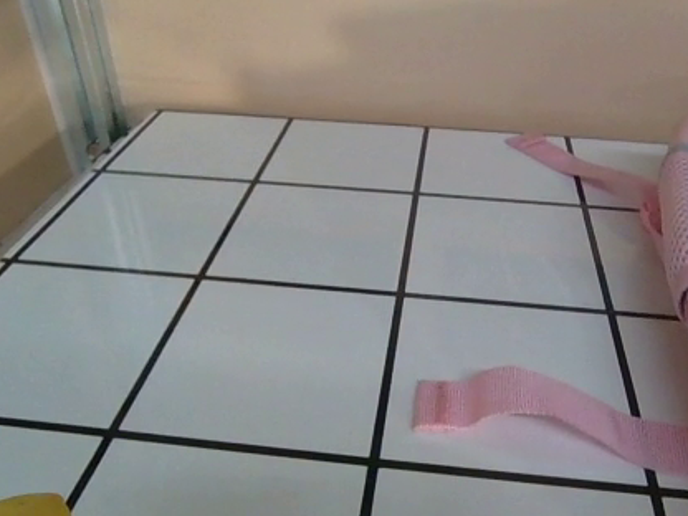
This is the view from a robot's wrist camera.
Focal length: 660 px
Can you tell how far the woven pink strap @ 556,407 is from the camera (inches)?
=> around 9.7 in
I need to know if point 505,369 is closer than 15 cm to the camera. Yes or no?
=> no
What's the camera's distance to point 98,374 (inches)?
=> around 10.8 in
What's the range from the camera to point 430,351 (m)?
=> around 0.280 m
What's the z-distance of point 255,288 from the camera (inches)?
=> around 12.6 in
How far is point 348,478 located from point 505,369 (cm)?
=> around 8.0 cm
